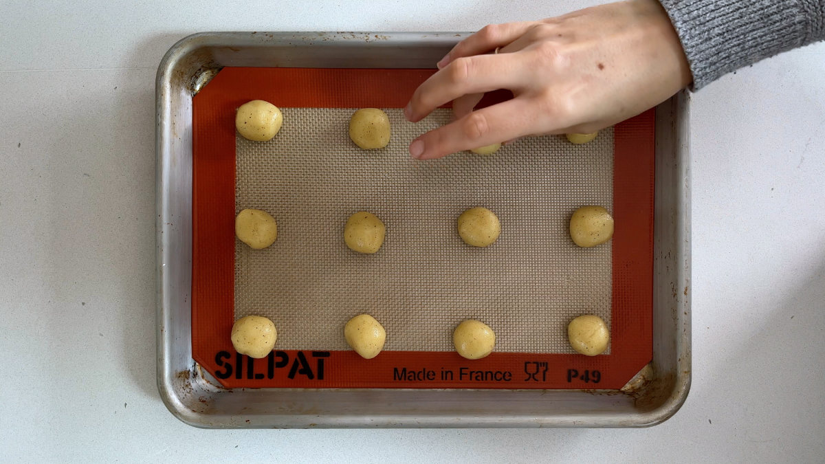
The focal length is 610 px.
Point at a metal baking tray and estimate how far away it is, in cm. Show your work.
Pixel: (395, 403)
Opposite edges: (156, 185), (688, 358)
Size in the image = √((688 − 156)² + (358 − 185)²) = 559 px
True size ≈ 34.7 cm
Distance from the camera = focal length × true size ÷ size in the image = 610 × 34.7 ÷ 559 = 37.9 cm
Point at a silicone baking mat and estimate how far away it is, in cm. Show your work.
Pixel: (413, 242)
Opposite edges: (195, 210), (651, 279)
Size in the image = √((651 − 195)² + (279 − 210)²) = 461 px
True size ≈ 29.6 cm
Distance from the camera = focal length × true size ÷ size in the image = 610 × 29.6 ÷ 461 = 39.2 cm
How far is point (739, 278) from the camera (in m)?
0.40
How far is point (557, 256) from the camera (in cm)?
39.3
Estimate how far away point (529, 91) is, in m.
0.31
